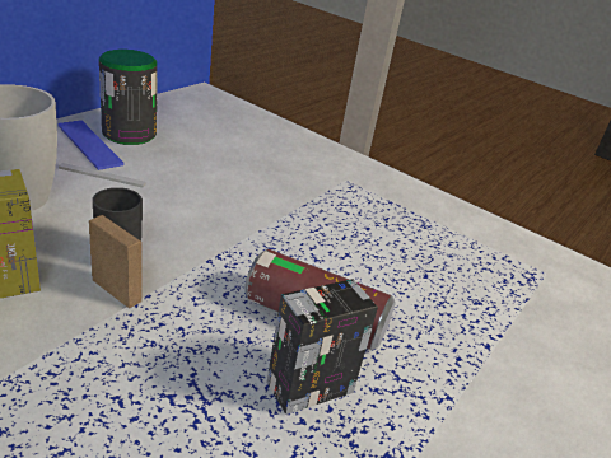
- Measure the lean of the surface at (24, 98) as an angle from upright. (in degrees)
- approx. 1°
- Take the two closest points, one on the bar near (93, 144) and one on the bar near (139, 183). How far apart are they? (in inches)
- approx. 0.3 inches
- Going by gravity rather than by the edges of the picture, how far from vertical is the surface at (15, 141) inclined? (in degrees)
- approx. 2°
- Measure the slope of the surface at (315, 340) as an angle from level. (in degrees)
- approx. 90°
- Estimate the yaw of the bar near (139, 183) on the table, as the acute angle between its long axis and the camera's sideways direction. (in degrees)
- approx. 11°
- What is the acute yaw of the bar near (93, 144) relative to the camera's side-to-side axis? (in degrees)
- approx. 52°
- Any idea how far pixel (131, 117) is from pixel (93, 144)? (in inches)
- approx. 2.5 inches
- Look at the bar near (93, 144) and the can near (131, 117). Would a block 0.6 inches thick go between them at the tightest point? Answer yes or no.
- no
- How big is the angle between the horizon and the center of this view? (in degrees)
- approx. 32°
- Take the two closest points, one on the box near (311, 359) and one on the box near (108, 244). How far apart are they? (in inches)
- approx. 5.8 inches
